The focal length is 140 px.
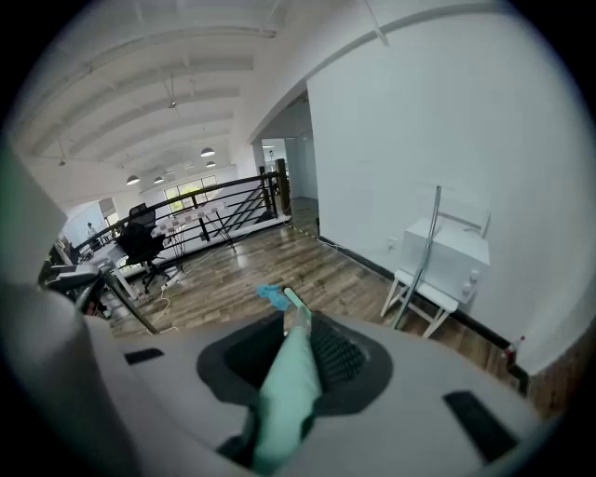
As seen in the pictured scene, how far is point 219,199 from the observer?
241.3 cm

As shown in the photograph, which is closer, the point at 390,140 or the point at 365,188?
the point at 390,140

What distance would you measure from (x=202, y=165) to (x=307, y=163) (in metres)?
4.084

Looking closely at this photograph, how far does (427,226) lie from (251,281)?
1.584m

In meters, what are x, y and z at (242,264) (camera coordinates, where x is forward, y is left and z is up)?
(1.760, 0.749, -0.317)

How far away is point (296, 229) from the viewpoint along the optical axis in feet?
8.425

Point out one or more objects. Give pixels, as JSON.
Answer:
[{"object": "mint-green broom handle", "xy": [291, 373]}]

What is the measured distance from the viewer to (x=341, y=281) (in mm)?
1305

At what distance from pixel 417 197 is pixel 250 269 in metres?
1.788

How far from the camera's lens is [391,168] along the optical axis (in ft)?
2.943

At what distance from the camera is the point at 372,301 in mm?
1047

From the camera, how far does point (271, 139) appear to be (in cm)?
443.6

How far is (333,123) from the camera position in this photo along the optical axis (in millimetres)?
1156

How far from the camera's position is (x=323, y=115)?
1205 mm

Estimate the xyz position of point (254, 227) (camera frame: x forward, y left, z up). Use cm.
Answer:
(269.6, 88.6, 24.2)

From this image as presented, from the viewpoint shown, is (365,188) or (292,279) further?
(292,279)

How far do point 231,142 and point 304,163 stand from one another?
285.1 cm

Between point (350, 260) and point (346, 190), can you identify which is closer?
point (346, 190)
